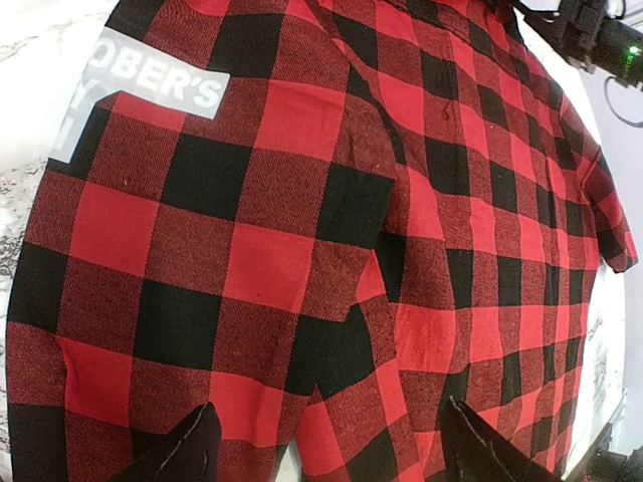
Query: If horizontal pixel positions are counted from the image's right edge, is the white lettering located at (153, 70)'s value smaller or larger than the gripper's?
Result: larger
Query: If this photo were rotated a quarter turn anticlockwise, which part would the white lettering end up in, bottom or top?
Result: bottom
